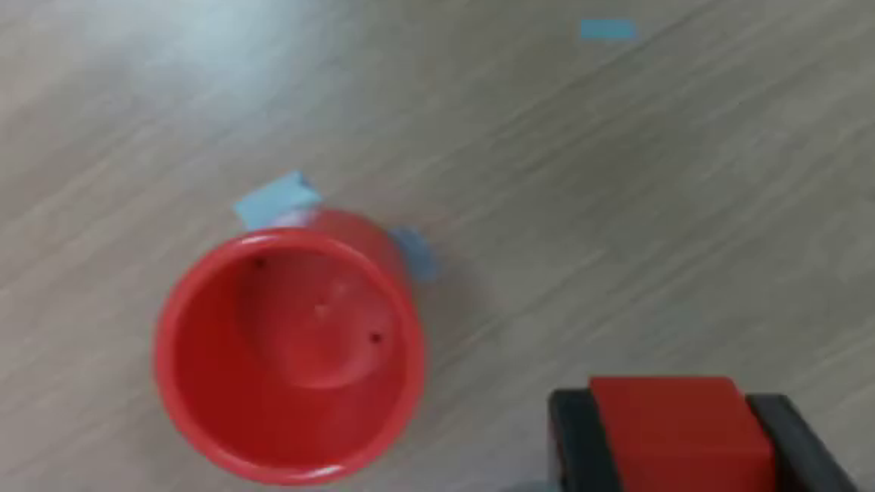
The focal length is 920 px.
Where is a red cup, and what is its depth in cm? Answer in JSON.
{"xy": [291, 339], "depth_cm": 40.0}
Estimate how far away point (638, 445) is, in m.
0.143
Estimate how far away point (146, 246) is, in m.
0.399
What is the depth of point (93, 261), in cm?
39.9
